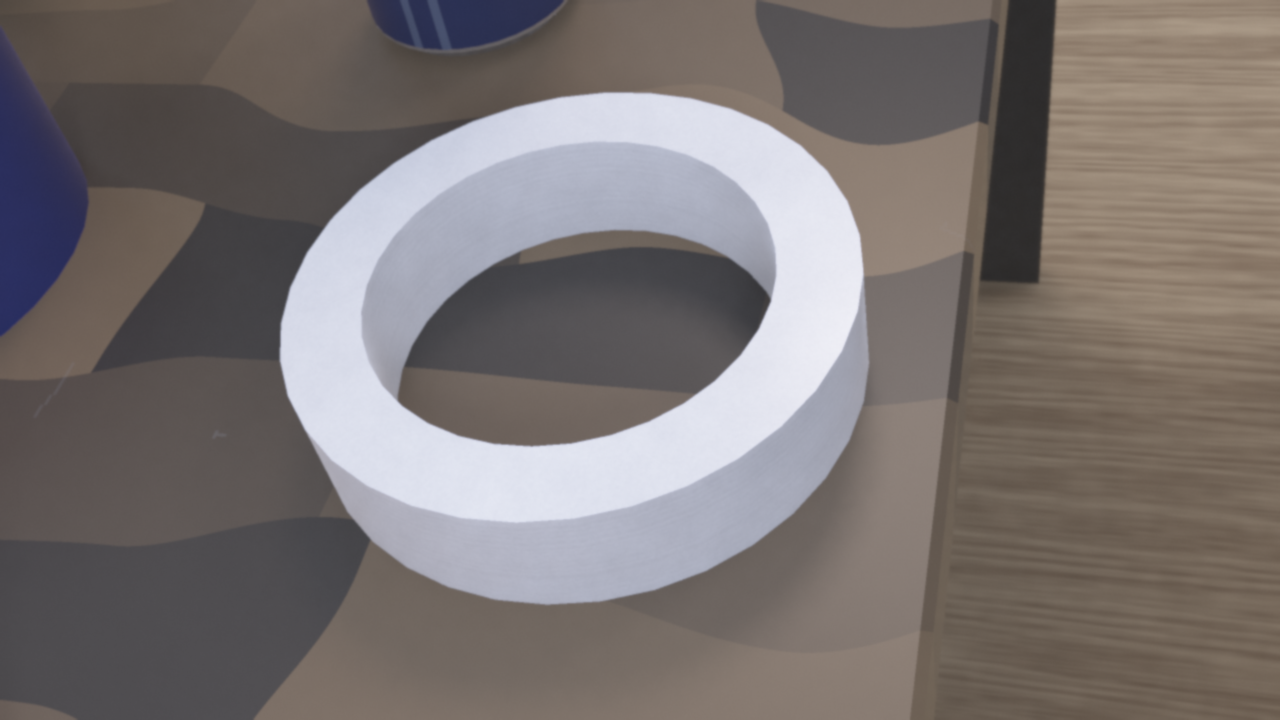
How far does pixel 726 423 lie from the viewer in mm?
239

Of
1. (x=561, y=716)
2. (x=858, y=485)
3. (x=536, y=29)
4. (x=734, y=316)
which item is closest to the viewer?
(x=561, y=716)

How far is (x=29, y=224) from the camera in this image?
317 mm

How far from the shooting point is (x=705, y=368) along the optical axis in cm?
28.0

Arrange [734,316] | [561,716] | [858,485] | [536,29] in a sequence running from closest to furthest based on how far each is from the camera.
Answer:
[561,716], [858,485], [734,316], [536,29]

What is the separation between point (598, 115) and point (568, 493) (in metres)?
0.09

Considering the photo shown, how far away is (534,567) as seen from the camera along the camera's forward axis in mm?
242

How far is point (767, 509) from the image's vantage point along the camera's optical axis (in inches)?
9.79

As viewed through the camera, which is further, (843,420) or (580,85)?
(580,85)

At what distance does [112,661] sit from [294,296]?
7.2 cm

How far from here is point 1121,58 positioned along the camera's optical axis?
4.430 feet

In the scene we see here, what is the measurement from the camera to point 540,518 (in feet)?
0.76

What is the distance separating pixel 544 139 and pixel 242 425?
82 mm

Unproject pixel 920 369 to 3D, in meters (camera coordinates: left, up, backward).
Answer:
(-0.051, -0.002, -0.272)

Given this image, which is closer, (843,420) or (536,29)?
(843,420)

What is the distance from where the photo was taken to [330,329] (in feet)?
0.88

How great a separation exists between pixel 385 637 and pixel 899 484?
92 mm

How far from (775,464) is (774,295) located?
0.104 feet

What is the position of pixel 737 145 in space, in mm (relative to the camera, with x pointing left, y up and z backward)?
(-19, 41, -284)

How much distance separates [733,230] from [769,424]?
0.208 feet

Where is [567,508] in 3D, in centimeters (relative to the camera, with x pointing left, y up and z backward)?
(1.1, -2.3, -23.3)

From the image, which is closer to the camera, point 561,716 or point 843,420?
point 561,716

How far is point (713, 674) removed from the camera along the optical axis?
0.777ft
